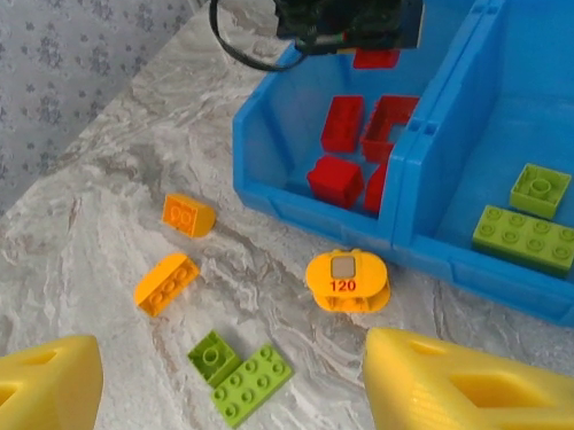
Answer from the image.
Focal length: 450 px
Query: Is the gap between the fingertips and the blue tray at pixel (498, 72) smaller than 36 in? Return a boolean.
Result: True
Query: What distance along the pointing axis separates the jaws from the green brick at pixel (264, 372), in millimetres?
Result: 185 mm
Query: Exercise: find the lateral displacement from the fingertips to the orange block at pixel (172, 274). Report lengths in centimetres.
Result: Left by 5.1 cm
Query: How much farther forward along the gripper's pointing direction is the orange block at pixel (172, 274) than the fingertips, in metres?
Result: 0.276 m
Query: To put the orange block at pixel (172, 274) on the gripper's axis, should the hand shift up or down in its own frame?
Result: Down
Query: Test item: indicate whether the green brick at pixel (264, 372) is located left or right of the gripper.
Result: Right
